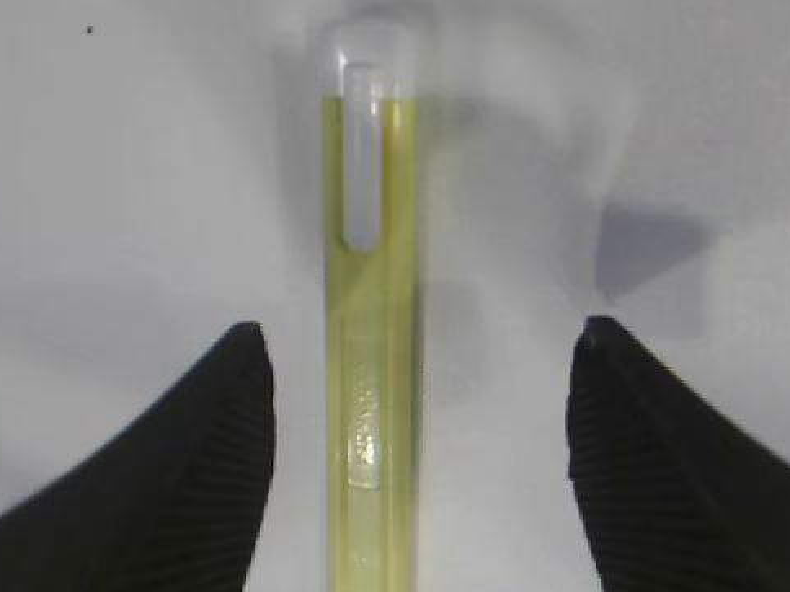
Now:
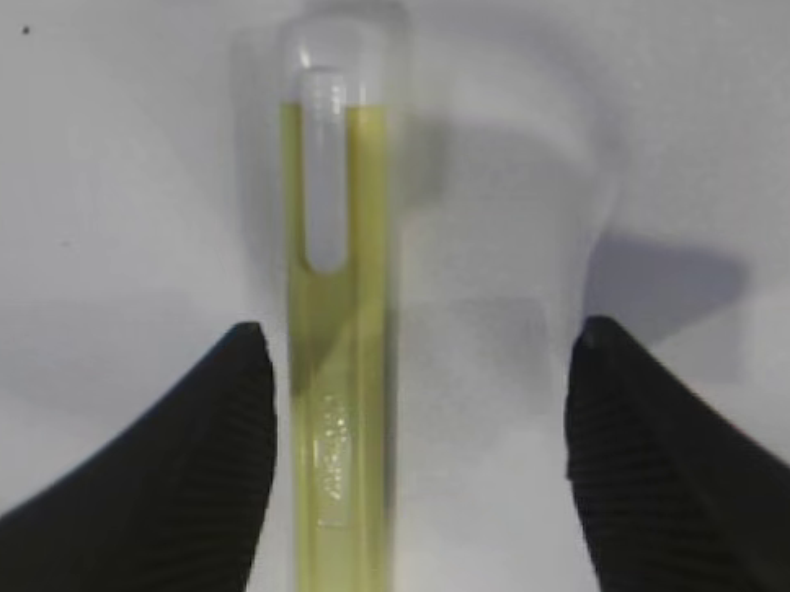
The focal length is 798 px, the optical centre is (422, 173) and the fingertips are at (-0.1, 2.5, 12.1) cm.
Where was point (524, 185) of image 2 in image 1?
[534, 163]
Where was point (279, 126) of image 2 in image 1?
[321, 119]
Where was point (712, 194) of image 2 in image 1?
[696, 170]
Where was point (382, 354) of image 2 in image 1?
[411, 326]
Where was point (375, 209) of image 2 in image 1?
[405, 189]
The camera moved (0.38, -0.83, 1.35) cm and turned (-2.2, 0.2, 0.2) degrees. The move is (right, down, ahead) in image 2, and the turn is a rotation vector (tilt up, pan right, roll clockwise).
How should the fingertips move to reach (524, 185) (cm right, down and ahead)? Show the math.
Match in image 1: (534, 163)
Lens distortion: small
Corrected for the turn = (534, 163) rotated by (2.2, -0.2, -0.2) degrees = (531, 132)
Disparity in y = 132 − 185 = -53 px
Pixels from centre = 132 − 173 = -41 px
Depth = (focal length × move down − pixels from centre × move ahead) / disparity = (798 × (-0.83) − (-41) × 1.35) / (-53) = (-662.34 − (-55.35)) / (-53) = -606.99 / (-53) = 11.5 cm
Right of the camera = (x − centre x) × depth / focal length = (524 − 422) × 11.5 / 798 = 1.5 cm
Down from the camera = (y − centre y) × depth / focal length = (185 − 173) × 11.5 / 798 = 0.2 cm
Offset = (right, down, depth) − fingertips = (1.5, 0.2, 11.5) − (-0.1, 2.5, 12.1) = (1.6, -2.3, -0.6) cm
Between the fingers? no
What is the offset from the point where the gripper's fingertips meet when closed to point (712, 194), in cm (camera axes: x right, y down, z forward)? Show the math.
Match in image 1: (696, 170)
Lens distortion: small
Corrected for the turn = (696, 170) rotated by (2.2, -0.2, -0.2) degrees = (693, 138)
Disparity in y = 138 − 194 = -56 px
Pixels from centre = 138 − 173 = -35 px
Depth = (focal length × move down − pixels from centre × move ahead) / disparity = (798 × (-0.83) − (-35) × 1.35) / (-56) = (-662.34 − (-47.25)) / (-56) = -615.09 / (-56) = 11.0 cm
Right of the camera = (x − centre x) × depth / focal length = (712 − 422) × 11.0 / 798 = 4.0 cm
Down from the camera = (y − centre y) × depth / focal length = (194 − 173) × 11.0 / 798 = 0.3 cm
Offset = (right, down, depth) − fingertips = (4.0, 0.3, 11.0) − (-0.1, 2.5, 12.1) = (4.1, -2.2, -1.1) cm
Between the fingers? no
